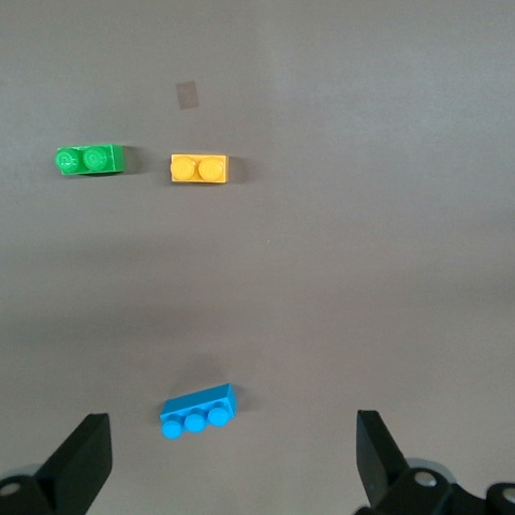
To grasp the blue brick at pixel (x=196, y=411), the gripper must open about 5.2 cm.
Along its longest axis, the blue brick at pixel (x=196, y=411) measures 10.1 cm.
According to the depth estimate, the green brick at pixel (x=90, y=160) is 45.7 cm from the camera.
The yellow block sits 46.9 cm from the camera.
